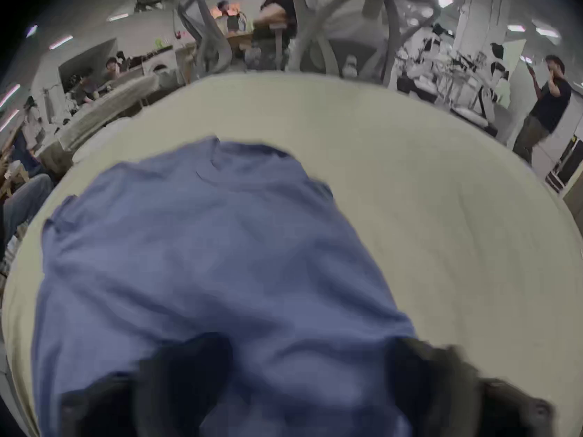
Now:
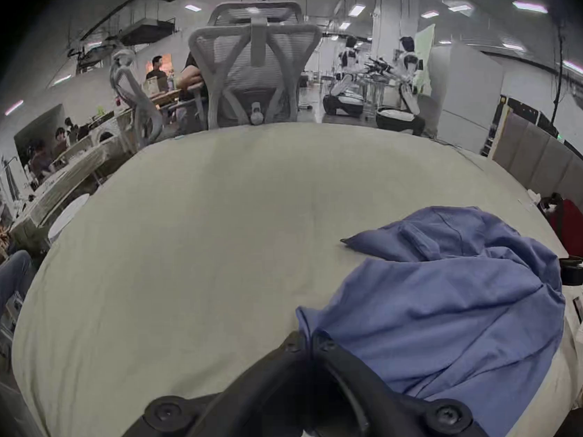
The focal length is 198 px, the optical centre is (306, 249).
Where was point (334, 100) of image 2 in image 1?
[409, 82]
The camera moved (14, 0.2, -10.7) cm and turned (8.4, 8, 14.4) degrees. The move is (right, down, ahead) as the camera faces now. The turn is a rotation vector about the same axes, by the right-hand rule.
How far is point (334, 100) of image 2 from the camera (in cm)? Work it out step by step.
Same point in image 1: (409, 82)
Lens distortion: too large to triangulate
Estimated depth ~ 270.1 cm
